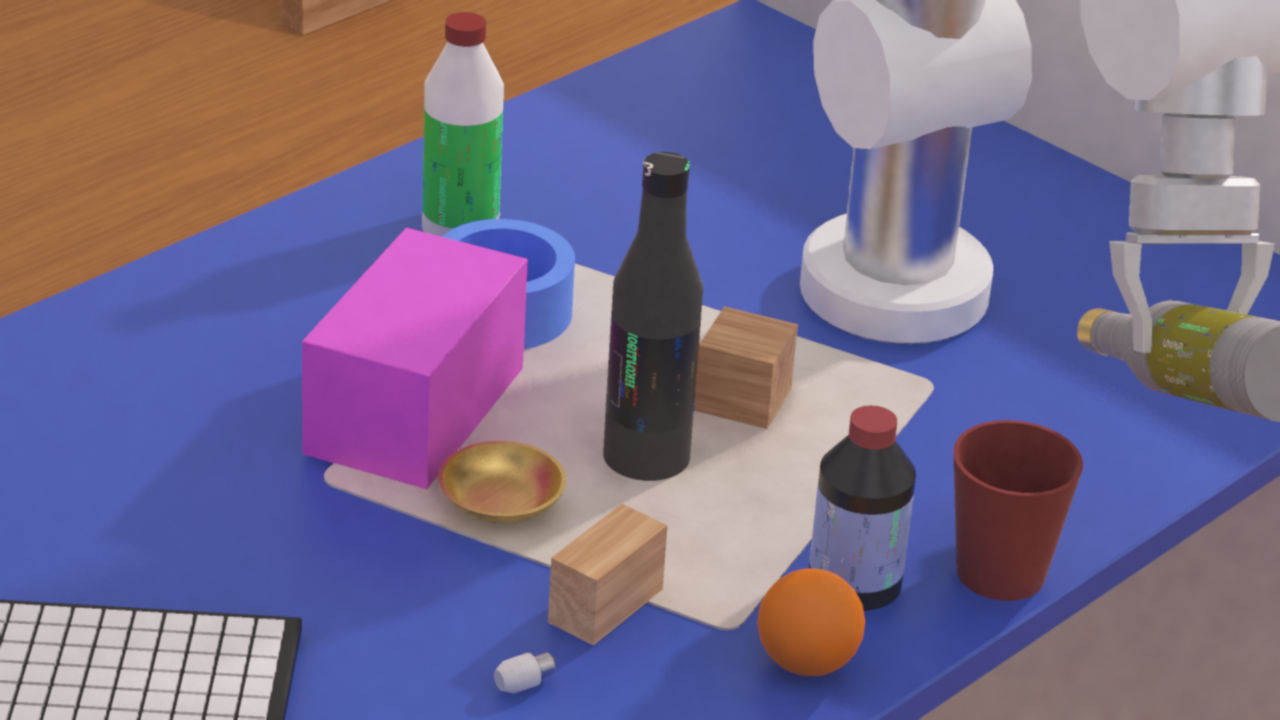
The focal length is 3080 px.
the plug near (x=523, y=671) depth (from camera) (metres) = 1.89
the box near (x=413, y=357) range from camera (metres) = 2.03
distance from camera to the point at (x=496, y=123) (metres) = 2.29
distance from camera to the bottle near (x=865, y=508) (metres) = 1.94
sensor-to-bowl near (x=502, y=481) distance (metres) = 2.07
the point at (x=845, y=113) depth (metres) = 2.19
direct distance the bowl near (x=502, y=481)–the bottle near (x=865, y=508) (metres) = 0.27
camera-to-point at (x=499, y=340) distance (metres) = 2.13
